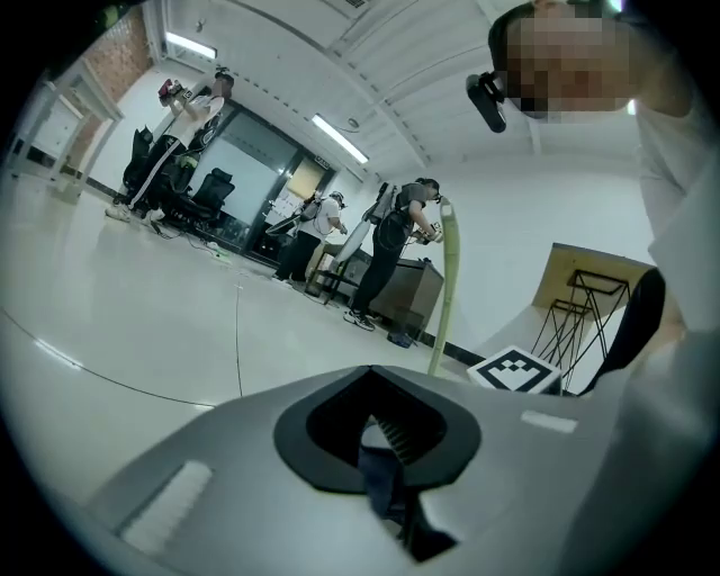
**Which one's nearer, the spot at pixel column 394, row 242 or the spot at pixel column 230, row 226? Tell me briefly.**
Looks like the spot at pixel column 394, row 242.

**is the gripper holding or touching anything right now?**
i can't clearly make out anything being held, just some dark shapes in and below the black opening.

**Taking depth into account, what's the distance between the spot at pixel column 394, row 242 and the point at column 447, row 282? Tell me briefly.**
Just about 1.219 m.

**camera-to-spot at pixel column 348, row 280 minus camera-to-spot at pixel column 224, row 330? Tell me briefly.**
Looks like 2.087 m.

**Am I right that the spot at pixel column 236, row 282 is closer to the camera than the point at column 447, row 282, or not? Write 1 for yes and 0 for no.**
0

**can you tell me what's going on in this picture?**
it's a tilted fisheye view of a bright white room where a few people wearing head-mounted gear stand around working, with someone close to the camera on the right and a grey device with a black opening in front.

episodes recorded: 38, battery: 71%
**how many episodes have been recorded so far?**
38 episodes

